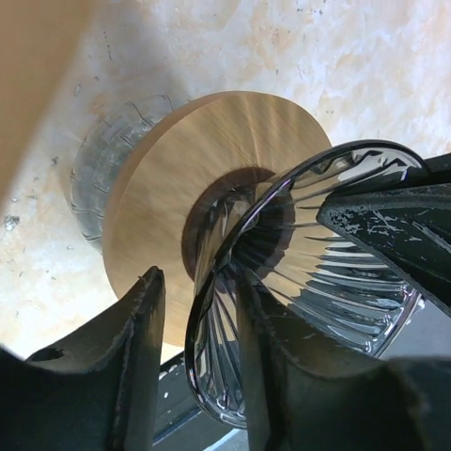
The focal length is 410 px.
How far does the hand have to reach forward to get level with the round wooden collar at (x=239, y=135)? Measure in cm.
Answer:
Approx. 5.2 cm
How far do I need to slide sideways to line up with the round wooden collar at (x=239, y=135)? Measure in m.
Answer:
Right: 0.016 m
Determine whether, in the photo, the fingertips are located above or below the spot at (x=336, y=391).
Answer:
Above
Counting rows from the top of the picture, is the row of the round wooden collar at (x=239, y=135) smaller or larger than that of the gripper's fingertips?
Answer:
Smaller
